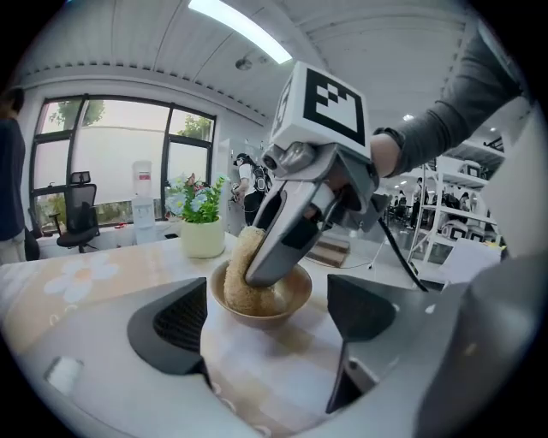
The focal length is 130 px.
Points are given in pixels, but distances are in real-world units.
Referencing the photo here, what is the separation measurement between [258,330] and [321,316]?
0.080 m

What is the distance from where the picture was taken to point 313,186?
0.328ft

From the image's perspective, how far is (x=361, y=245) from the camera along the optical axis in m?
1.881

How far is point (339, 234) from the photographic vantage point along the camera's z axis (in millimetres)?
2229

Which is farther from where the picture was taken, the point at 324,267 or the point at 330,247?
the point at 330,247

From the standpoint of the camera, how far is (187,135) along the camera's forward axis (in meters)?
1.936

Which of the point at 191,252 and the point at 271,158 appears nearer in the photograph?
the point at 271,158

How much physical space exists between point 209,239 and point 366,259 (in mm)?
2318

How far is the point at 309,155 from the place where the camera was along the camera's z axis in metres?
0.105

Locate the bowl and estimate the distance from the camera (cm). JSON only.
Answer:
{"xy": [257, 318], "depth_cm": 8.7}

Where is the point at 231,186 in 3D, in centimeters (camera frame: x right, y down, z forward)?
(-65.3, -50.6, 211.0)

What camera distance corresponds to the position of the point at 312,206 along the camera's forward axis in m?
0.110

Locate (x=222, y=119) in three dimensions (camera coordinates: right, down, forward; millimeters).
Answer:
(-944, -1906, 2111)

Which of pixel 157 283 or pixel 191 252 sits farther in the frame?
pixel 191 252

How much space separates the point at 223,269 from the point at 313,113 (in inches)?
7.52

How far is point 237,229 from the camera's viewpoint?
7.722 feet

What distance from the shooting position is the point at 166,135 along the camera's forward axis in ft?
5.429

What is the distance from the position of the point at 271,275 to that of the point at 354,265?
202.5 cm
